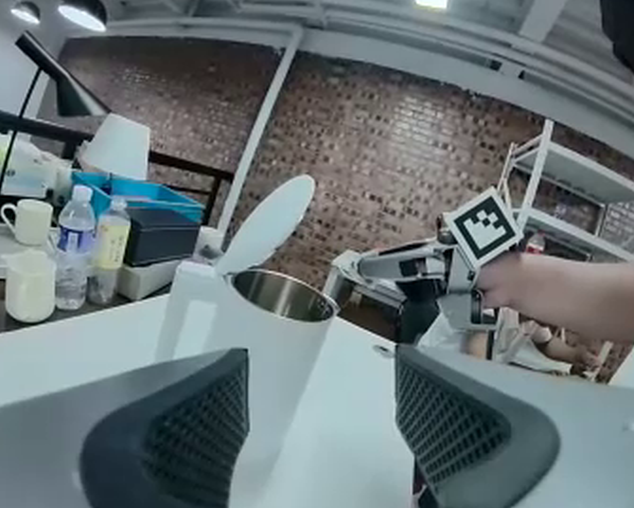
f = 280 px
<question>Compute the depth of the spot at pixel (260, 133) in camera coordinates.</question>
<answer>2.48 metres</answer>
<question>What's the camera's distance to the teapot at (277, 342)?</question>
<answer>0.29 metres</answer>
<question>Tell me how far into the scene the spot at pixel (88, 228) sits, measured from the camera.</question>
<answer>0.42 metres</answer>
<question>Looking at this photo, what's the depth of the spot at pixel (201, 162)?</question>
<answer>2.85 metres</answer>
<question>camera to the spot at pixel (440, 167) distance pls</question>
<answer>2.25 metres</answer>
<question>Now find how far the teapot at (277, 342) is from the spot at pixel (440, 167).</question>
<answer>2.39 metres</answer>
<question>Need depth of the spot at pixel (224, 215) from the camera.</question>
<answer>2.68 metres</answer>
